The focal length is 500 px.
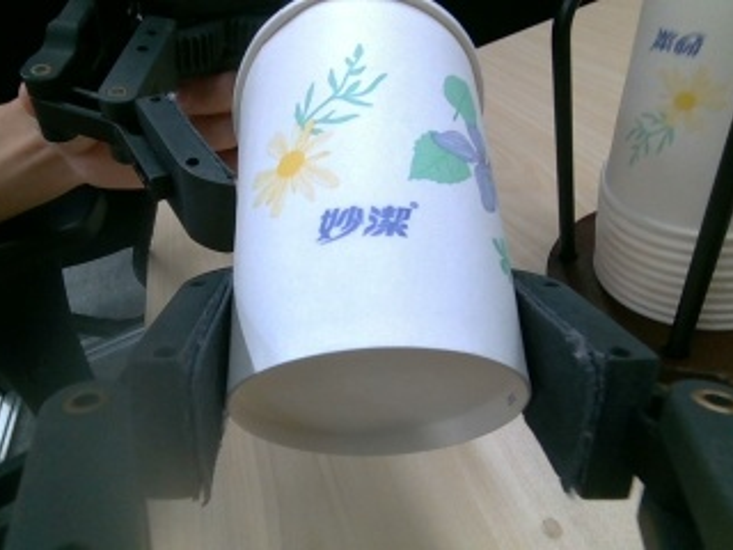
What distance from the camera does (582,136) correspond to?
13.26 inches

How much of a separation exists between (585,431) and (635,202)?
0.14 metres

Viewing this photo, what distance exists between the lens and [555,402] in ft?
0.25

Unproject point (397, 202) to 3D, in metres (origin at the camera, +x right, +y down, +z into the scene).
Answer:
(0.004, -0.010, 0.070)

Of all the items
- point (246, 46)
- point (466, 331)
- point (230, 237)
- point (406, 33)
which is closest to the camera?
point (466, 331)

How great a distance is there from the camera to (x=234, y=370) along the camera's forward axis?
7.0 centimetres

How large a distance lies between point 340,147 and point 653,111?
133 millimetres

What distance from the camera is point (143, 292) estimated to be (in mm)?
1378

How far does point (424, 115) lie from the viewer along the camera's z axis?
7.9 centimetres

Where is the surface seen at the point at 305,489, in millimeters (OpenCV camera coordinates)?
(-24, 85, 196)

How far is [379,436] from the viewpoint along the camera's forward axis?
90 millimetres

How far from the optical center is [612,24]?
17.90 inches

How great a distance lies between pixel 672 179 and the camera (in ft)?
0.55

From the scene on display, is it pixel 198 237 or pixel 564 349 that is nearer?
pixel 564 349

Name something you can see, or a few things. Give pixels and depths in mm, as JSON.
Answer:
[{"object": "paper cup", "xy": [374, 216], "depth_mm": 69}]

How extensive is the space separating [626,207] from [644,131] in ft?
0.10

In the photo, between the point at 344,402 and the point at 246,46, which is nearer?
the point at 344,402

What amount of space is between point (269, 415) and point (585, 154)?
0.30 meters
